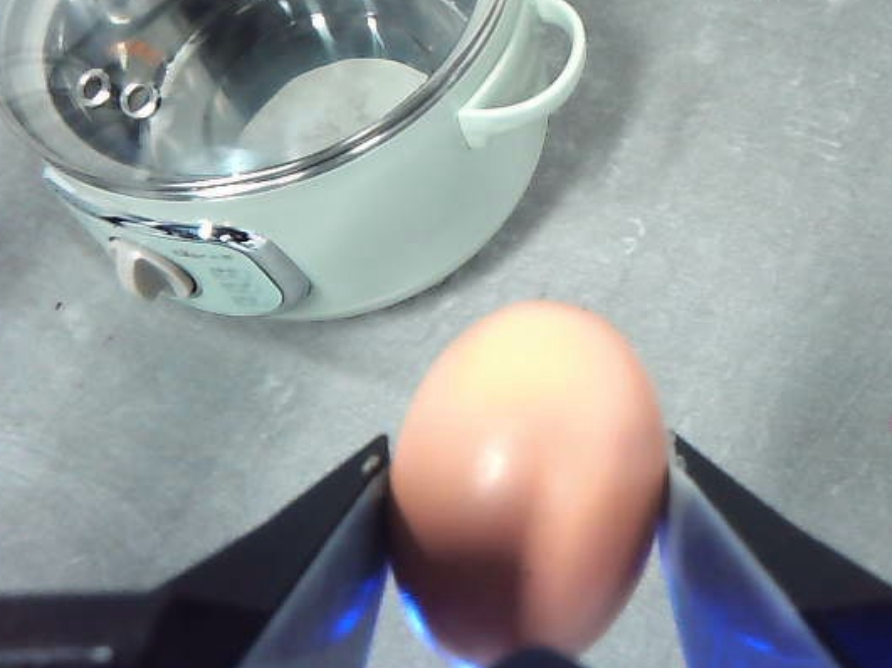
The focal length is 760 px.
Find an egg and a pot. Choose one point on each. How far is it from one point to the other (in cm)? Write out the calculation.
Egg: at (529, 470), depth: about 9.8 cm
Pot: at (289, 116), depth: about 43.3 cm
Gap in the image plane: about 18.8 cm
Depth gap = 43.3 - 9.8 = 33.5 cm
Straight-line distance = sqrt(gap in the image plane^2 + depth gap^2) = sqrt(18.8^2 + 33.5^2) = 38.4 cm
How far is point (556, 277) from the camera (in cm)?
40.8
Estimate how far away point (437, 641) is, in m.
0.104
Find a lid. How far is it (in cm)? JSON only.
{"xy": [222, 67], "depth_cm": 44.0}
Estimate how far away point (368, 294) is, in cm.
36.6
